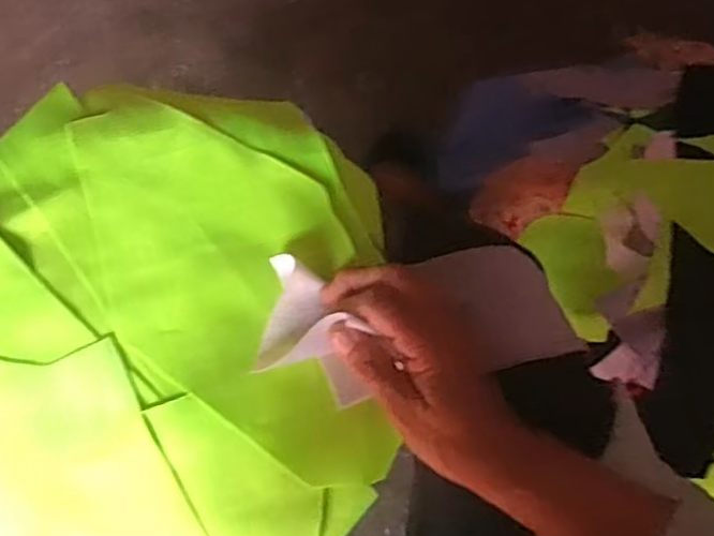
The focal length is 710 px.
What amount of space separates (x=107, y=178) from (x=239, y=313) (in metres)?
0.128

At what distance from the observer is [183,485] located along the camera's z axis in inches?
16.24

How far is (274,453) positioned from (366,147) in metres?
0.579

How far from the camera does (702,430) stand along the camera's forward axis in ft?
2.639

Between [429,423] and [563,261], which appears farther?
[563,261]

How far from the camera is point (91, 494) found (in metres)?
0.413

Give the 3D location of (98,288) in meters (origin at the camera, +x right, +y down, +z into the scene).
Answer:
(-0.163, 0.013, 0.431)

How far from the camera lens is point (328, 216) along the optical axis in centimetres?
45.5

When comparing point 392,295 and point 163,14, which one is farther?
point 163,14

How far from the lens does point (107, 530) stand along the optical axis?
414 millimetres

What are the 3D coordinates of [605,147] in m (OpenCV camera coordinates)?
(0.276, -0.140, 0.840)

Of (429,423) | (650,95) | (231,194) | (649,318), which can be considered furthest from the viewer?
(650,95)

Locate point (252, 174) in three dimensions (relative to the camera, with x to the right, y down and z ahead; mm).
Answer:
(-69, -62, 454)

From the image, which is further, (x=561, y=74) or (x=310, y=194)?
(x=561, y=74)

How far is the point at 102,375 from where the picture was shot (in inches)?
16.46

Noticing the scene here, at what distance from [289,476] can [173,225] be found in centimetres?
16.7

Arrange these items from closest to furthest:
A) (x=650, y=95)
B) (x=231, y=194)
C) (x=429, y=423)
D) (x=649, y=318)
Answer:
(x=429, y=423), (x=231, y=194), (x=649, y=318), (x=650, y=95)

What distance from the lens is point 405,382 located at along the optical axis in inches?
15.44

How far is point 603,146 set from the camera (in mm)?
841

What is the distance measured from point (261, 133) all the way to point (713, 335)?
22.22 inches

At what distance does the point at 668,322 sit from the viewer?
0.808m

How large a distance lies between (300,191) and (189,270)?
88mm

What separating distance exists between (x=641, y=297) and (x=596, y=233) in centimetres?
8.0
